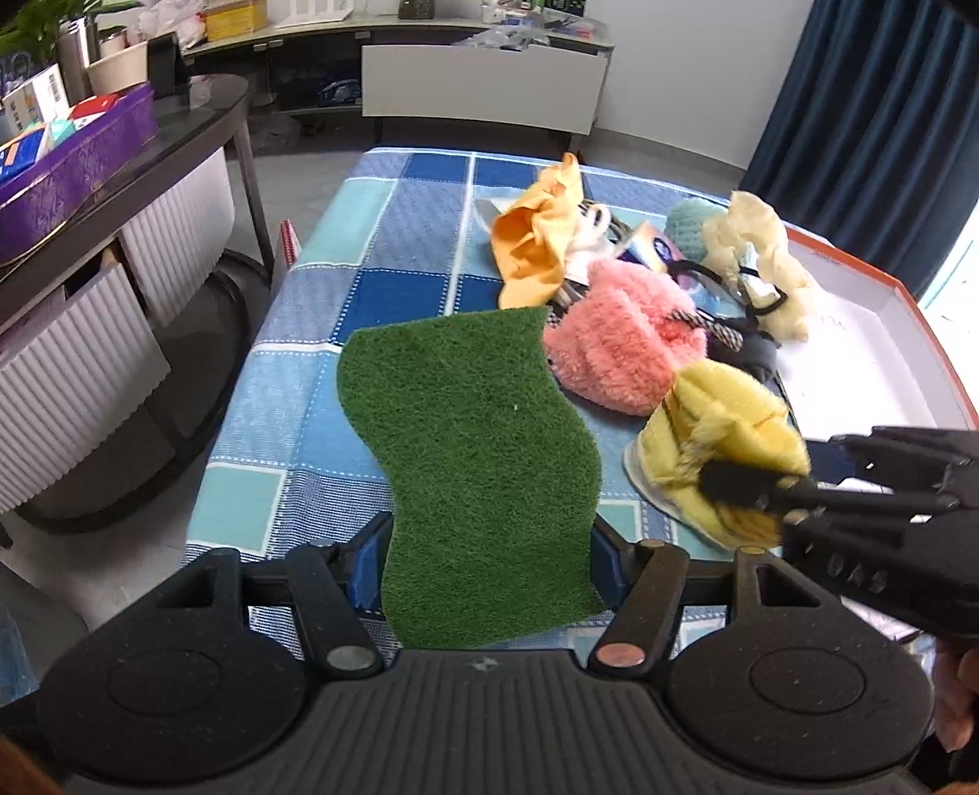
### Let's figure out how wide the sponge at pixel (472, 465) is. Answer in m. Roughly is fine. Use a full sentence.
To fit around the sponge at pixel (472, 465), the fingers should spread 0.06 metres.

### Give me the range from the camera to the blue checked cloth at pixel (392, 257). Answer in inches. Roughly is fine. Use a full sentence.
The blue checked cloth at pixel (392, 257) appears at a camera distance of 11 inches.

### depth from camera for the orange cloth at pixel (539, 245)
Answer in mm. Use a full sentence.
The distance from the camera to the orange cloth at pixel (539, 245) is 224 millimetres.

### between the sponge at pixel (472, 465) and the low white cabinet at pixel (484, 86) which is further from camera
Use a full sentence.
Of the sponge at pixel (472, 465) and the low white cabinet at pixel (484, 86), the camera is farther from the low white cabinet.

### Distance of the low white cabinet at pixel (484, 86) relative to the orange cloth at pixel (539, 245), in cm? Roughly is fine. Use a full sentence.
distance from the orange cloth at pixel (539, 245) to the low white cabinet at pixel (484, 86) is roughly 103 centimetres

